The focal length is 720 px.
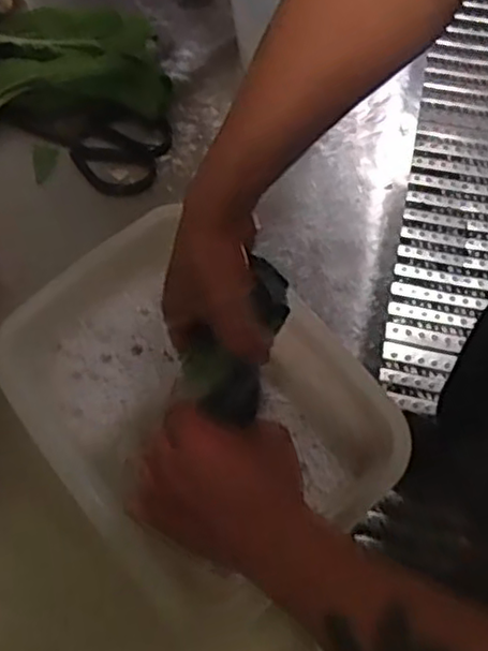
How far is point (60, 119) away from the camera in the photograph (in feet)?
2.619

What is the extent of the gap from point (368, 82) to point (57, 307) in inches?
14.19

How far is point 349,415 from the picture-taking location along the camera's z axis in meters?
0.658

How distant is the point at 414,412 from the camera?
142.3 centimetres

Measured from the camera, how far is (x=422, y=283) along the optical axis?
5.061ft

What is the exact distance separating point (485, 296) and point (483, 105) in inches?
20.03

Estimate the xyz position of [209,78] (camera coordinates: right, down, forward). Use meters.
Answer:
(-0.041, -0.296, 0.830)

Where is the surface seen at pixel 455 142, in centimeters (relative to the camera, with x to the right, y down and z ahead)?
(49.2, -43.5, 165.4)

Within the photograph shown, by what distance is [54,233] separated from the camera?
78.6cm

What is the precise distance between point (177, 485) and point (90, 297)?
0.810 ft

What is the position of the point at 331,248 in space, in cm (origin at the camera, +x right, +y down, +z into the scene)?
(9.3, -8.6, 75.8)

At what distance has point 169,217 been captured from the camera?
68.5 centimetres

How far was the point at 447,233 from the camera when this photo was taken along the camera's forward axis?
5.244ft

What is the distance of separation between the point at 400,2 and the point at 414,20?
0.016 m

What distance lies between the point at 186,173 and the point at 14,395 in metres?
0.303

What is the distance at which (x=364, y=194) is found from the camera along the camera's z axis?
766 millimetres

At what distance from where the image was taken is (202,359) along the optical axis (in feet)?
1.795
